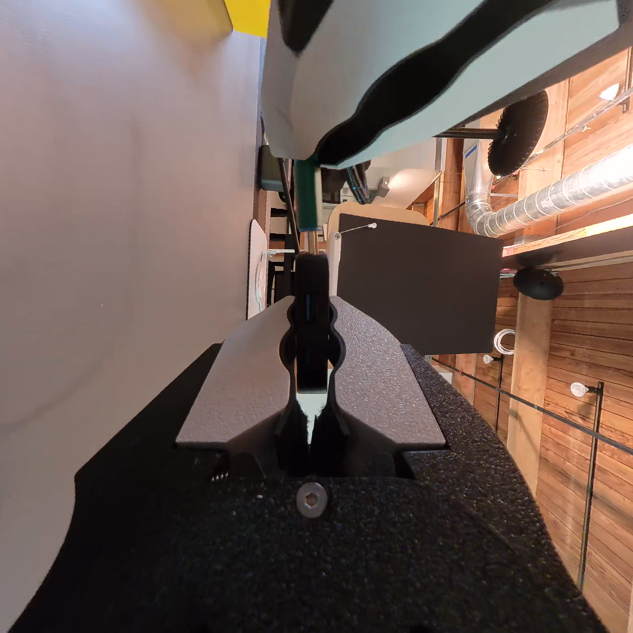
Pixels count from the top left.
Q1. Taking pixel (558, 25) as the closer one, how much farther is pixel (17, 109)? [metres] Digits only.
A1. 0.045

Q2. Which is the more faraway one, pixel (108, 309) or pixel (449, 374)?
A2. pixel (449, 374)

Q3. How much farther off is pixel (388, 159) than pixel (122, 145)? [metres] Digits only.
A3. 4.579

